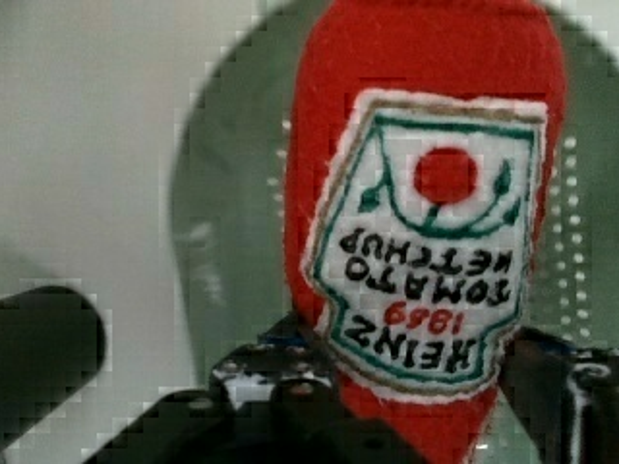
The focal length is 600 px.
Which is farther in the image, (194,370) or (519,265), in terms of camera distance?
(194,370)

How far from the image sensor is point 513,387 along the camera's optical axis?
15.4 cm

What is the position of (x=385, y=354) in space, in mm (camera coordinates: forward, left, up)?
(137, -17, -28)

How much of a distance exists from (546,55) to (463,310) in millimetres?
56

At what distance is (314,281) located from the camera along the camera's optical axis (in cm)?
13.7

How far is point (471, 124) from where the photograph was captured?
0.12 meters

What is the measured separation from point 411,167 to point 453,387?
5.4 centimetres

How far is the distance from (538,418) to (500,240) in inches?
1.68

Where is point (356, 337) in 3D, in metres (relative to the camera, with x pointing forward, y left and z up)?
(0.137, -0.011, -0.024)

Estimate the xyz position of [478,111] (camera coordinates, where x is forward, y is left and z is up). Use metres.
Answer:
(0.122, -0.034, 0.024)

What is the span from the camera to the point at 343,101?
0.12 metres

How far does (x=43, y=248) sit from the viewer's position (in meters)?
0.23

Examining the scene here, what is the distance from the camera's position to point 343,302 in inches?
5.35

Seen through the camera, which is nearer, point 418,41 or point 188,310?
point 418,41

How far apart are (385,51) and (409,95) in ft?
0.03

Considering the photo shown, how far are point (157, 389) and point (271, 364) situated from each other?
5.14 inches

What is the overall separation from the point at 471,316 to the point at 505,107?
0.05 metres

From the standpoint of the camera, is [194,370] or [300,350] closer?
[300,350]

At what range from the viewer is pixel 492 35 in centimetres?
11.9

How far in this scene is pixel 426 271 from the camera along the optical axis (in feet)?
0.43

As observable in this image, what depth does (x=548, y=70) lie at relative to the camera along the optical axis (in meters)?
0.12
